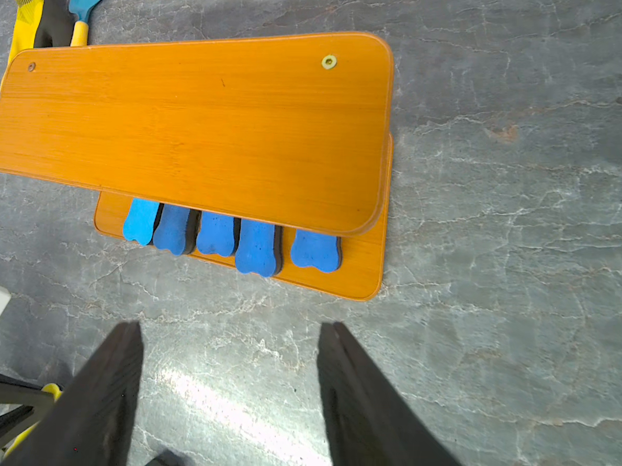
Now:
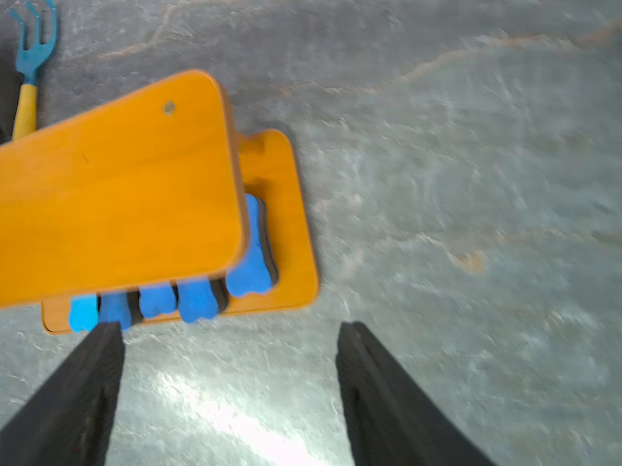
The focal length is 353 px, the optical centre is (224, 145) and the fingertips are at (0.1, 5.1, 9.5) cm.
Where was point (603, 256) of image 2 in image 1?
out of view
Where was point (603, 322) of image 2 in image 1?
out of view
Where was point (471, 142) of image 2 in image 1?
[504, 36]
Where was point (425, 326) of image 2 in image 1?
[464, 192]
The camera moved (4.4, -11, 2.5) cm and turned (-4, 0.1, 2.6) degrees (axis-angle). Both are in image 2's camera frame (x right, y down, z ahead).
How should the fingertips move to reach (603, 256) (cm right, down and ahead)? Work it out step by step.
Same point in image 1: out of view, so can't triangulate
Depth ≈ 21.3 cm
Right of the camera ≈ 22.9 cm
Down from the camera ≈ 6.3 cm
From the fingertips = (right, down, depth) − fingertips = (22.9, 6.3, 21.3) − (0.1, 5.1, 9.5) = (22.8, 1.2, 11.8) cm
Would closing now pinch that exact spot? no
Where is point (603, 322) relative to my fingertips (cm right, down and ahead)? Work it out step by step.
Same point in image 1: out of view, so can't triangulate
Depth ≈ 20.8 cm
Right of the camera ≈ 22.4 cm
Down from the camera ≈ 9.8 cm
From the fingertips = (right, down, depth) − fingertips = (22.4, 9.8, 20.8) − (0.1, 5.1, 9.5) = (22.3, 4.7, 11.3) cm
Would closing now pinch that exact spot? no
